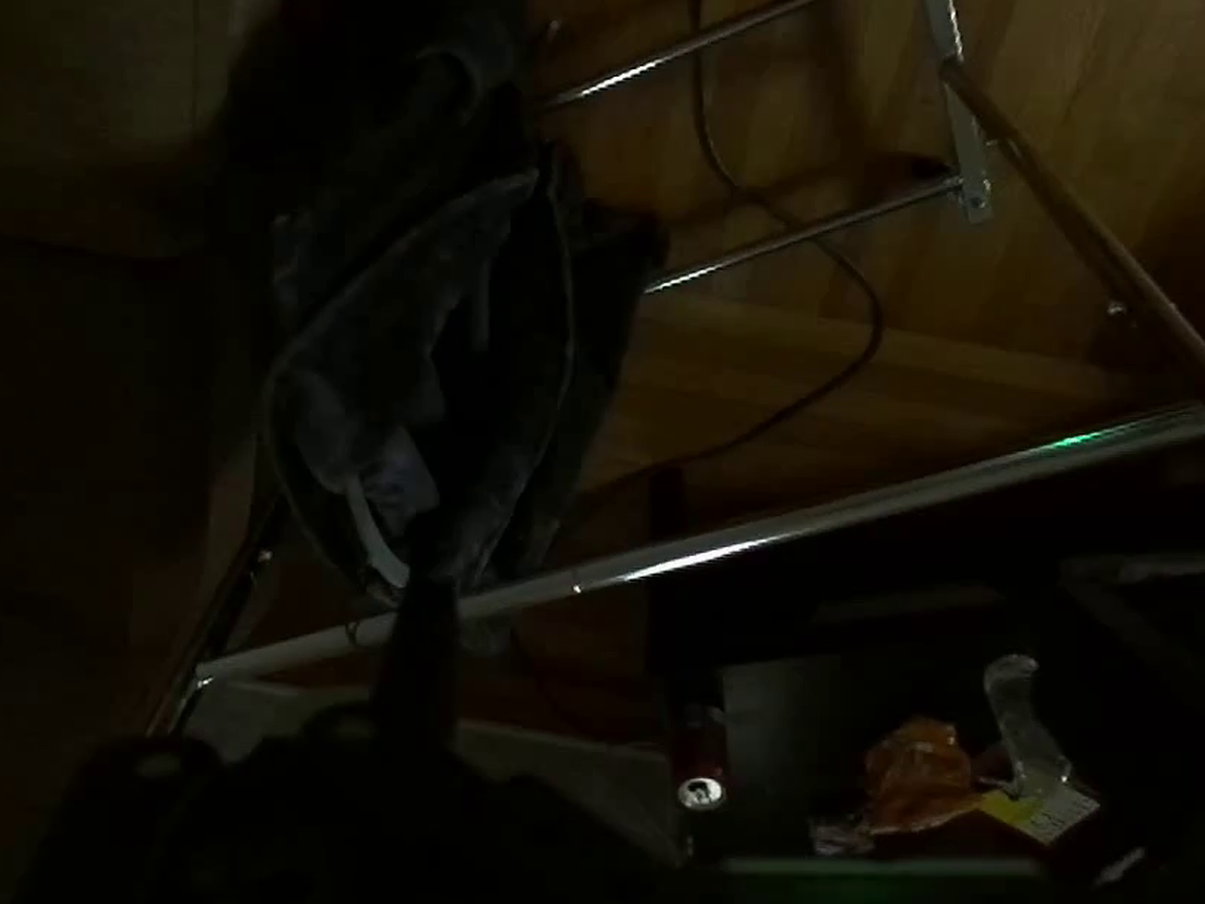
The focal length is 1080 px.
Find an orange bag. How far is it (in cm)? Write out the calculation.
Location: (916, 776)
Edge pixels: (863, 776), (974, 770)
Span in the image = √((974 − 863)² + (776 − 770)²) = 111 px
Actual span ≈ 12.3 cm
Distance from the camera = focal length × actual span ÷ span in the image = 1080 × 12.3 ÷ 111 = 119.7 cm
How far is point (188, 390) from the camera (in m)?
1.189
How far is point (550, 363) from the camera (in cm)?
114.6
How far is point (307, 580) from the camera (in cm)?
183.7
